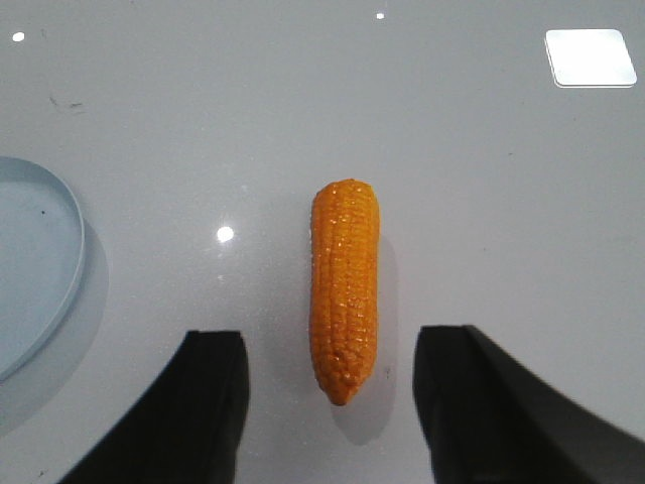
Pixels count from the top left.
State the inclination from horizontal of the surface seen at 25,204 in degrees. 1
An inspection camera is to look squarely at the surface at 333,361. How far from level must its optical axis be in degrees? 65
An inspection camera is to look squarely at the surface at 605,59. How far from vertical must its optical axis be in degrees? 0
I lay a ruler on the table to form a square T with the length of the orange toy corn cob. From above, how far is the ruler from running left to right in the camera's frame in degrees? 4
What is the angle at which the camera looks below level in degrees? 61
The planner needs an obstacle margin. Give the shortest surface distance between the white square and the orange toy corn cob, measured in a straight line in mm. 206
